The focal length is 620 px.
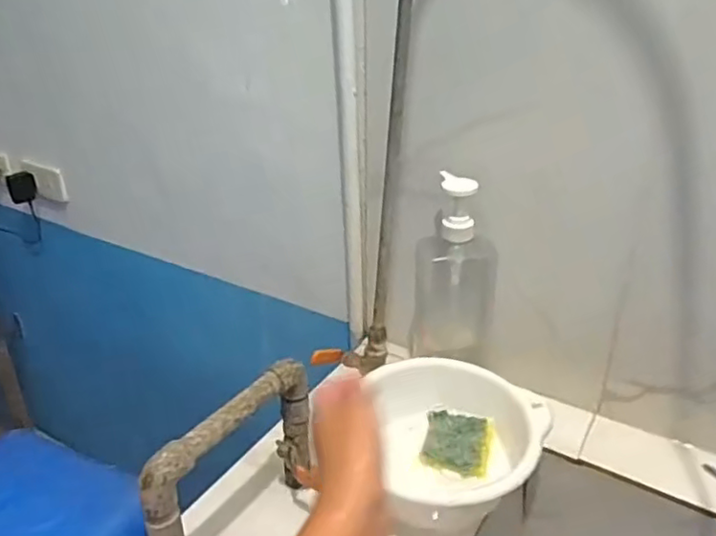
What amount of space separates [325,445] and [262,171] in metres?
0.604

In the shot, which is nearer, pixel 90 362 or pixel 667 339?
pixel 667 339

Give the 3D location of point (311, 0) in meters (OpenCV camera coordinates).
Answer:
(-0.057, -0.329, 0.768)

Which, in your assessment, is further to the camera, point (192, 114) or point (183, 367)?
point (183, 367)

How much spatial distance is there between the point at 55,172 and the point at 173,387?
486mm

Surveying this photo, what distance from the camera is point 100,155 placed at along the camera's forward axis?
1.117m

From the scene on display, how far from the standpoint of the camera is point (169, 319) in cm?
122.9

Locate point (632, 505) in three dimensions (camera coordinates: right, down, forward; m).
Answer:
(0.361, 0.313, 0.822)

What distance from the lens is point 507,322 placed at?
0.749 metres

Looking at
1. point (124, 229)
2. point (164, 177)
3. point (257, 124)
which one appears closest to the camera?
point (257, 124)

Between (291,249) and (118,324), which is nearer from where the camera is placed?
(291,249)

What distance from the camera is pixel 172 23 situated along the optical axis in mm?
870

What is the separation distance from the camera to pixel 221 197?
1016 mm

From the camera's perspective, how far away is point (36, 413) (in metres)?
1.688

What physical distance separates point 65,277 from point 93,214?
0.250 metres

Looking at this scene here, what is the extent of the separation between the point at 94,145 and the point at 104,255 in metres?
0.256

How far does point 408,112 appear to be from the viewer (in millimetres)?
716

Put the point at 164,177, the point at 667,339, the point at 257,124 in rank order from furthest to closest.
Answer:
1. the point at 164,177
2. the point at 257,124
3. the point at 667,339

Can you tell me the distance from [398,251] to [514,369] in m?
0.210

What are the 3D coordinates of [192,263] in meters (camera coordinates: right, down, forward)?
(-0.297, -0.008, 1.122)

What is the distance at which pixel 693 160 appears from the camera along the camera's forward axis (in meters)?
0.579

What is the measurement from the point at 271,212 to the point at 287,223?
0.114 feet

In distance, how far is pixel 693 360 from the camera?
670 mm
